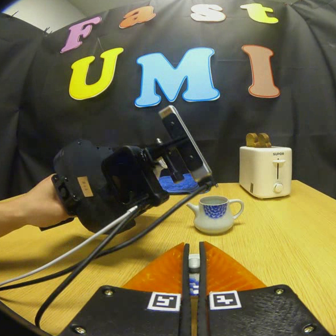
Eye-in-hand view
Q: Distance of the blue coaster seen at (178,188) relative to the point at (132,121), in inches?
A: Around 14.7 in
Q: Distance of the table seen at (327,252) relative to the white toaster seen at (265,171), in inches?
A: Around 12.9 in
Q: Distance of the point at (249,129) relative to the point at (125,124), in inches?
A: Around 20.7 in
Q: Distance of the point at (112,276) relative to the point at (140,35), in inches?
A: Around 41.7 in
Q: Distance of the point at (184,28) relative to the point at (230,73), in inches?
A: Around 15.4 in
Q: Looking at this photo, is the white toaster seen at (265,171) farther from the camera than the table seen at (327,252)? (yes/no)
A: Yes
